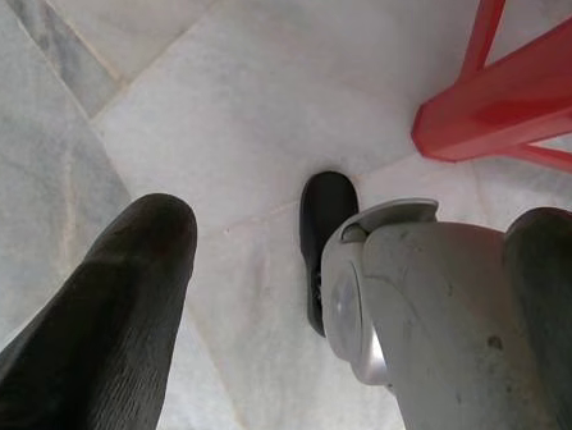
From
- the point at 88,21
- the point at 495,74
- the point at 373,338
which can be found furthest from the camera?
the point at 88,21

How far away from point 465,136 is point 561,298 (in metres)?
0.46

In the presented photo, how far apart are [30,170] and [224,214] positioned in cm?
23.1

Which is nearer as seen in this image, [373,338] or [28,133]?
[373,338]

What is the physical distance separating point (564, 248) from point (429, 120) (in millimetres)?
518

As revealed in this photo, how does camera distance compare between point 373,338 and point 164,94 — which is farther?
point 164,94

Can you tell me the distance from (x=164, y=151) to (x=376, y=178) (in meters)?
0.25

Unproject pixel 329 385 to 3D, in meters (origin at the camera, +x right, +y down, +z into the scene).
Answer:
(0.053, 0.209, 0.635)

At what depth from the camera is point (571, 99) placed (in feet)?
1.15

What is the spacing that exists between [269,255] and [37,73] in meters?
0.34

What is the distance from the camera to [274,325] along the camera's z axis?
2.067 feet

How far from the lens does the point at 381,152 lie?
62.1cm

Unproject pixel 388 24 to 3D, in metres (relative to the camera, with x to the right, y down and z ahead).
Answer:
(0.122, -0.227, 0.612)

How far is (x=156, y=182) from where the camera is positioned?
2.033ft

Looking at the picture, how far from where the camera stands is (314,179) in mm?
612

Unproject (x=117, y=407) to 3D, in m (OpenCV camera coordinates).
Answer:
(-0.020, 0.023, 0.064)

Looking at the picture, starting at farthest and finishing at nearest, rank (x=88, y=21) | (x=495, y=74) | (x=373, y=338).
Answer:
(x=88, y=21) > (x=495, y=74) > (x=373, y=338)

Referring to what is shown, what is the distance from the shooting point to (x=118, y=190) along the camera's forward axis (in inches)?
24.42

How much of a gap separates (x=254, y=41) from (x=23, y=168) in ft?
1.01

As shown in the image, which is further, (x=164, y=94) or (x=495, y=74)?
(x=164, y=94)

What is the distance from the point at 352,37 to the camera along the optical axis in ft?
2.01

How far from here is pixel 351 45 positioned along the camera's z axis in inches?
24.14

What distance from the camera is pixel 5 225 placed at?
0.62m
